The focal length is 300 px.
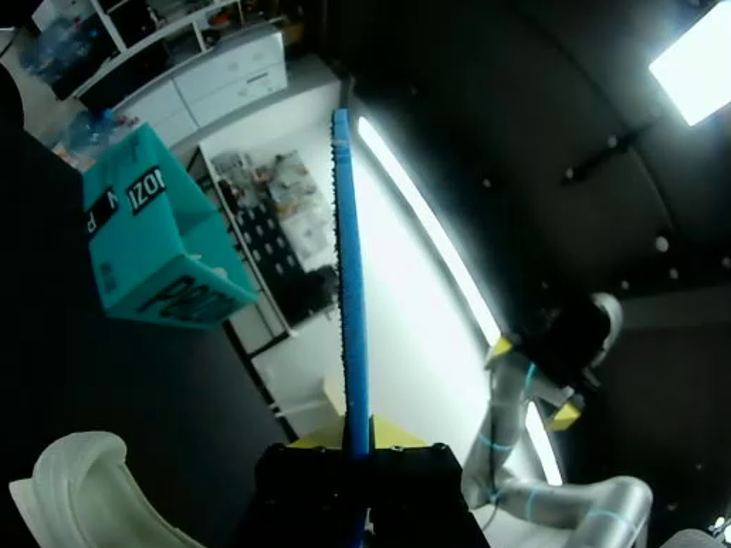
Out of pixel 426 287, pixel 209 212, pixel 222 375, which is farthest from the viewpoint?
pixel 426 287

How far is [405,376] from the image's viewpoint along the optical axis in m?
3.04

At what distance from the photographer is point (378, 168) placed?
3568 millimetres

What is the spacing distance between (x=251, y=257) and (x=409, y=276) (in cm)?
167.0

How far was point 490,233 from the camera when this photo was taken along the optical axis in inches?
128.01

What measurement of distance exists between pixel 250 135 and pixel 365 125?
1367mm

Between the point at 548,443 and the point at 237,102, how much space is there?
5176 mm

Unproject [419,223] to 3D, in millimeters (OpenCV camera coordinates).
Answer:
(630, -596, 3453)

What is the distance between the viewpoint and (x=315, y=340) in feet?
9.70

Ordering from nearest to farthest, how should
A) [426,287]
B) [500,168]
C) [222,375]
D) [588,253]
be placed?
[222,375], [588,253], [500,168], [426,287]

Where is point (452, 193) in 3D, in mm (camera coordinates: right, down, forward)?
(1017, -961, 3365)

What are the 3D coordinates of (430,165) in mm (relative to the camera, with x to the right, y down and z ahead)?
(778, -1313, 3384)

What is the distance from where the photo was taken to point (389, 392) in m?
2.97

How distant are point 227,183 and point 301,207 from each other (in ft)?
2.98

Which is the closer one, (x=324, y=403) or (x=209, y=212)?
(x=209, y=212)

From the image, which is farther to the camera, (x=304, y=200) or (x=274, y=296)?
(x=304, y=200)

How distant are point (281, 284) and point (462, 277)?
5.895 ft

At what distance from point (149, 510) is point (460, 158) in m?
3.56

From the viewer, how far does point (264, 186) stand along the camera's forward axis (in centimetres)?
323.6

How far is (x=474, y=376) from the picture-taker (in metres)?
3.15

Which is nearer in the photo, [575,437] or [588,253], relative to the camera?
[588,253]

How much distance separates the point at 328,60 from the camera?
125.10 inches

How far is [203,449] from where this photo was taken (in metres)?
0.35
